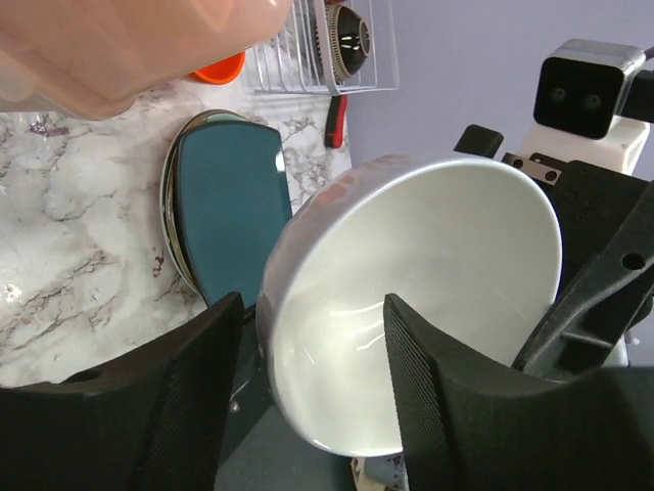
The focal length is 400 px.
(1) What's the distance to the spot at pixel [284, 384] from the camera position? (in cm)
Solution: 13.3 cm.
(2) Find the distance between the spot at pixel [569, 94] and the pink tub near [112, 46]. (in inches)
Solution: 8.6 in.
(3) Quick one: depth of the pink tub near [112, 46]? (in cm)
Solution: 14.6 cm.
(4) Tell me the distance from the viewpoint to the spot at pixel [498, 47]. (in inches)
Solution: 26.3 in.
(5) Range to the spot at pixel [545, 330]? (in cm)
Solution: 15.5 cm.
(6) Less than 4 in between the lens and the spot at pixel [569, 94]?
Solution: No.
